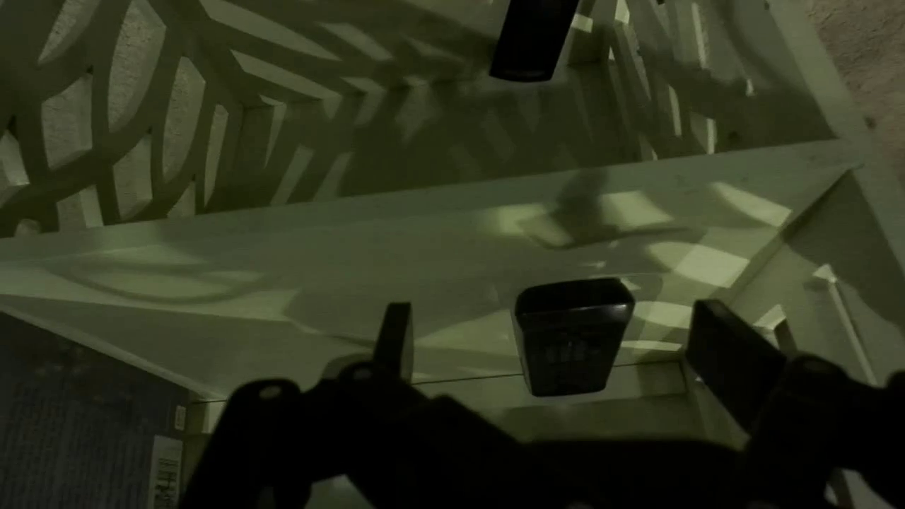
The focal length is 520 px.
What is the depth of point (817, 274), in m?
0.197
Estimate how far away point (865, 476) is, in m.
0.116
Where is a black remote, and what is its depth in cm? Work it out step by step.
Position in the image: (574, 339)
Opposite edges: (517, 344), (625, 331)
Size in the image = √((625 − 517)² + (344 − 331)²) = 109 px
Actual size ≈ 5.2 cm
Depth = focal length × actual size / size in the image = 520 × 5.2 / 109 = 24.8 cm
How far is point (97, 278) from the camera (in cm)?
21.0
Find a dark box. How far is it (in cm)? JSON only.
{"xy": [78, 423], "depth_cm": 26.3}
